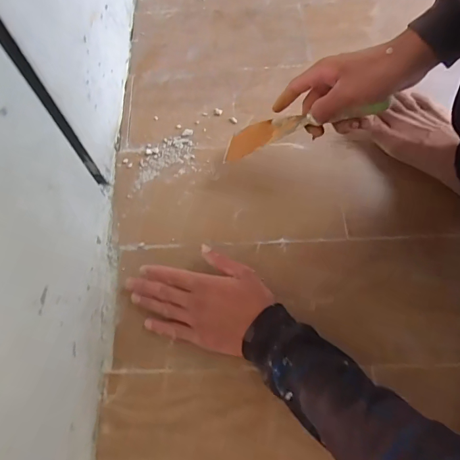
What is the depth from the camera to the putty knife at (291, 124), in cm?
44.9
